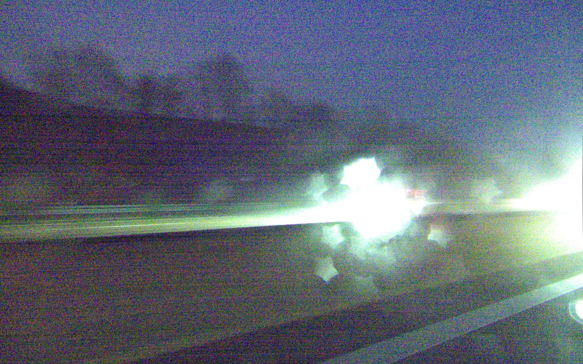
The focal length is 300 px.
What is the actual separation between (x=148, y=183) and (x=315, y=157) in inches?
855

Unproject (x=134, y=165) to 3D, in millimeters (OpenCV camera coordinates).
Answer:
(-16280, -1814, 30593)

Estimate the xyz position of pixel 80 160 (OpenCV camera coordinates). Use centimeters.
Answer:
(-2047, -218, 2863)

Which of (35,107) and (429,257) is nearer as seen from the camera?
(429,257)

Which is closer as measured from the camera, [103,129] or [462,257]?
[462,257]

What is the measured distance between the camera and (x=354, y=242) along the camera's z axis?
160 inches

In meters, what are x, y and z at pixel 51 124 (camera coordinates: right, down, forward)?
(-24.83, -5.86, 30.66)

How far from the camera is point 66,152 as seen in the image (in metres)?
28.8

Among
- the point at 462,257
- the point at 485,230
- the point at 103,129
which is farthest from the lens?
the point at 103,129

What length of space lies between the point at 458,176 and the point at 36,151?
174 feet

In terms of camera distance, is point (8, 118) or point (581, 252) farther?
point (8, 118)

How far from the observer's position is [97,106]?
34.8m

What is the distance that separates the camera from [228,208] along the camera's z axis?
27.4 meters

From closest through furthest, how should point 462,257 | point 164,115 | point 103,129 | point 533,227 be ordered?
point 462,257
point 533,227
point 103,129
point 164,115

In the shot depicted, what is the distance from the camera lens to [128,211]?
22.7 m

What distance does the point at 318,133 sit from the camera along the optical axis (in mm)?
50070

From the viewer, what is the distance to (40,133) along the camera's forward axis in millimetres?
29161

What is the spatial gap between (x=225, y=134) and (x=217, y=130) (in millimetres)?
1258

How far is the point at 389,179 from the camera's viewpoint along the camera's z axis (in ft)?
128

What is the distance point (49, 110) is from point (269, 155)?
2417 centimetres

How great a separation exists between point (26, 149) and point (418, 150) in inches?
2455

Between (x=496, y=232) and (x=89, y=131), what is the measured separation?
124 feet

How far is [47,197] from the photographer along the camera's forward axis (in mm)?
23179
